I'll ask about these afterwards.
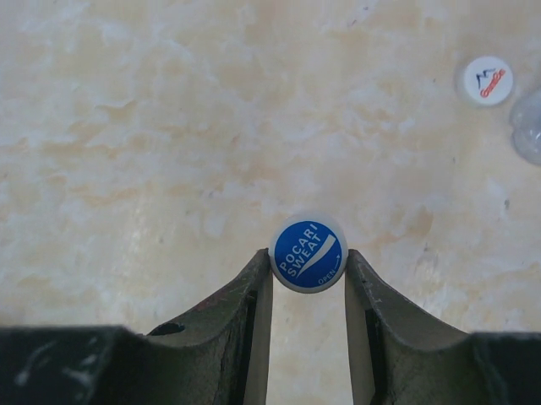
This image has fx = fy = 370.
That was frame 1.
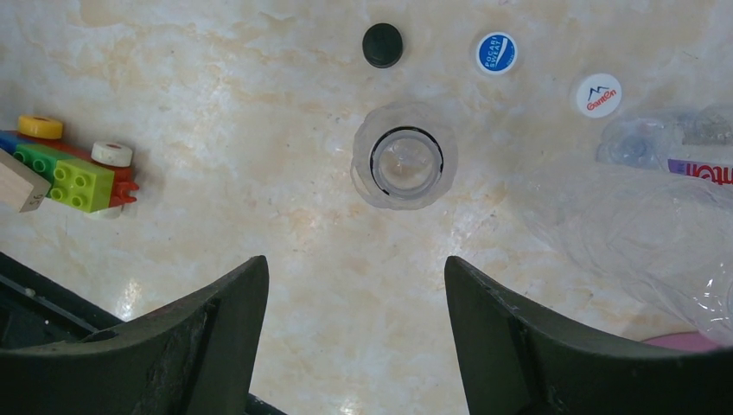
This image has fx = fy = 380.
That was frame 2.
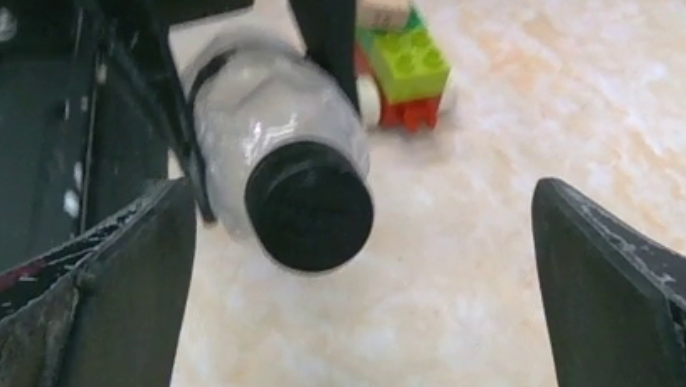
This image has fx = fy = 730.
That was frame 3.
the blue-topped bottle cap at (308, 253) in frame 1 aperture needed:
3.0 cm
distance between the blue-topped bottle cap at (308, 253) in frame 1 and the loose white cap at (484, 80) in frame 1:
16.9 cm
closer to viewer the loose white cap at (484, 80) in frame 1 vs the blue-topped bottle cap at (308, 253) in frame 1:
the blue-topped bottle cap
